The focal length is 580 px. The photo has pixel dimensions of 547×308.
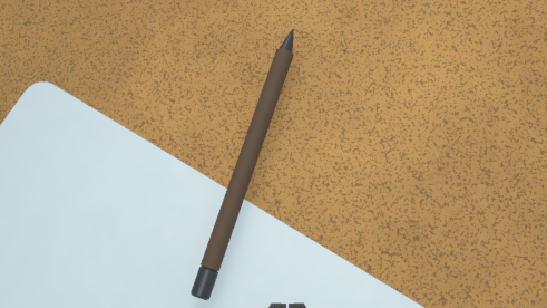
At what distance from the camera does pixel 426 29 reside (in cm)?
30.2

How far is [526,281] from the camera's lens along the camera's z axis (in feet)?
0.856

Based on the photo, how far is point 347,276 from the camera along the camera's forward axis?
27.5 cm

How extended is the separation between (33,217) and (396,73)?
0.206m

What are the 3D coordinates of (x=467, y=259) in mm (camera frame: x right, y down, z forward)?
(90, 49, 268)

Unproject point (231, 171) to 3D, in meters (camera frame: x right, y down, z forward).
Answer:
(-0.022, 0.009, 0.299)

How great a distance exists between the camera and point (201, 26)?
1.069ft

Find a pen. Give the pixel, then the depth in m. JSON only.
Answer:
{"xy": [243, 171], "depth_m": 0.288}

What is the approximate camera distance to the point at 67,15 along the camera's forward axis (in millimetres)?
344

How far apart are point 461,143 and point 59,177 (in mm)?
212

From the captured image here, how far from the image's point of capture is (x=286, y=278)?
0.279 metres

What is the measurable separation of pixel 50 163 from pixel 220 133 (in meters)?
0.096

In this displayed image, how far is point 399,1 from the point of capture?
0.309 metres

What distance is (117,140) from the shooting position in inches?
12.39

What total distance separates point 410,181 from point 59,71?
0.206 metres
